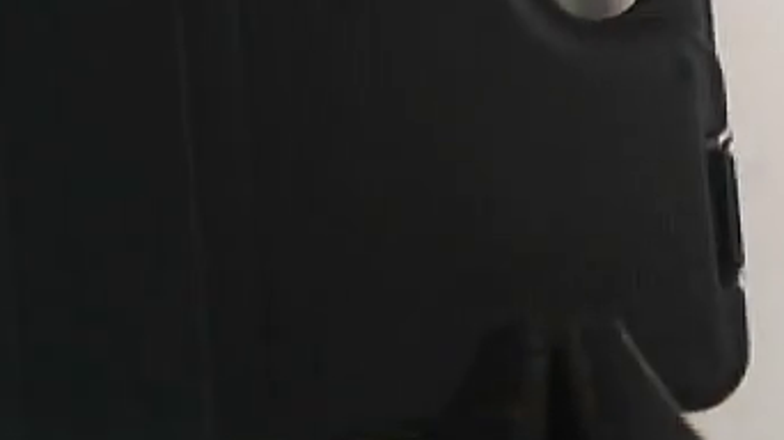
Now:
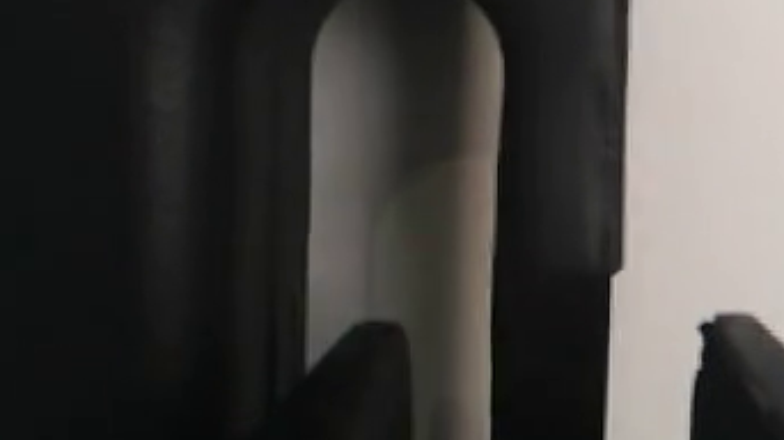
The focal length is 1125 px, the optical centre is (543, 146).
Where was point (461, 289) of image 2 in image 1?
out of view
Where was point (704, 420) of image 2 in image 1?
on the gripper
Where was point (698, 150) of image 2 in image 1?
out of view
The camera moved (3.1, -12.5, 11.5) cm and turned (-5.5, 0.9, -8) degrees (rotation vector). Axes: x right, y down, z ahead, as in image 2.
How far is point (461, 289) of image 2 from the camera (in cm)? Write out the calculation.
Match in image 1: out of view, so can't triangulate
Estimated depth ≈ 15.7 cm
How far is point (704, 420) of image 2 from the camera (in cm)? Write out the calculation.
Match in image 1: it moves with the camera, so can't triangulate
Estimated depth ≈ 11.4 cm
